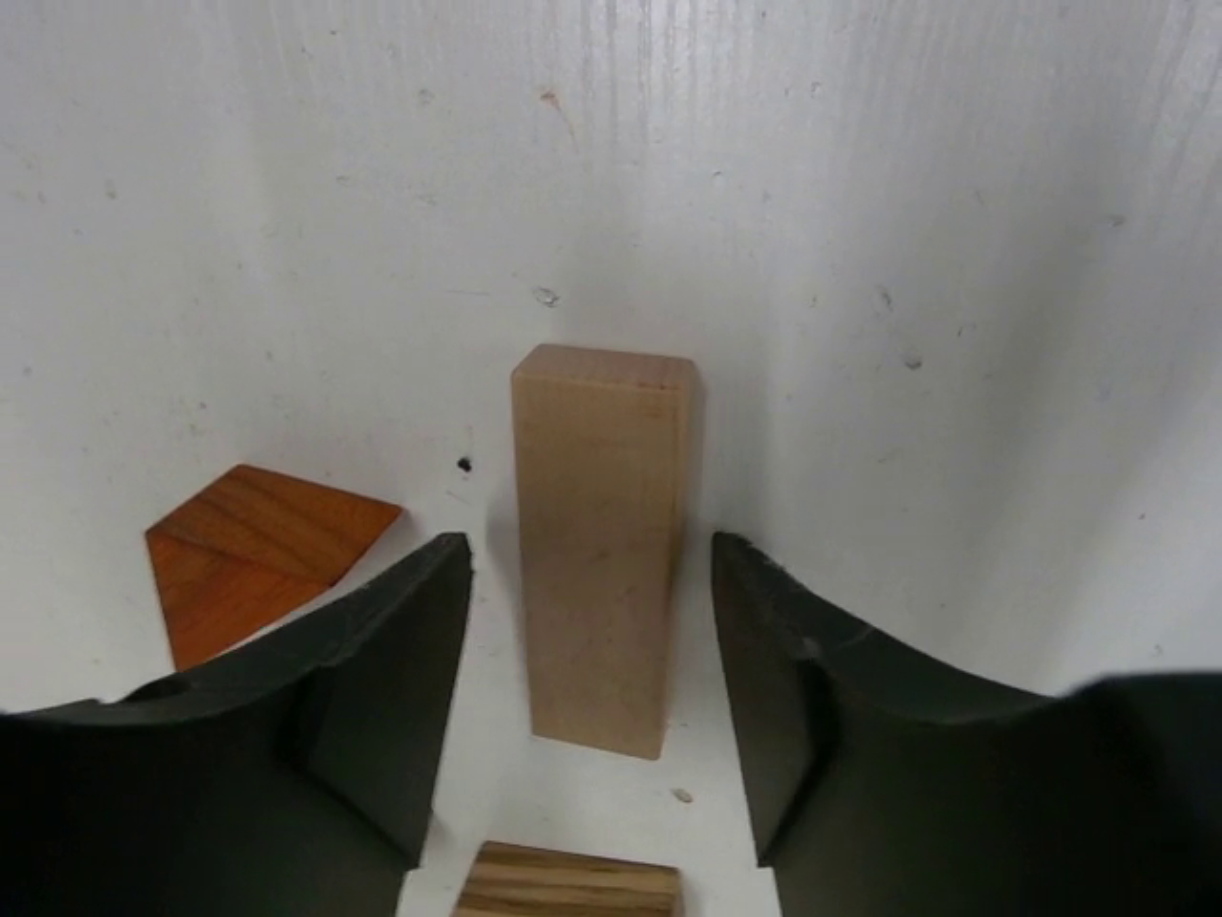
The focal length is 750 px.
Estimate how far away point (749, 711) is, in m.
0.114
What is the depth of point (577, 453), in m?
0.130
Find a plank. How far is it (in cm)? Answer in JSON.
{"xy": [600, 415], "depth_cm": 12.6}
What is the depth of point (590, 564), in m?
0.141
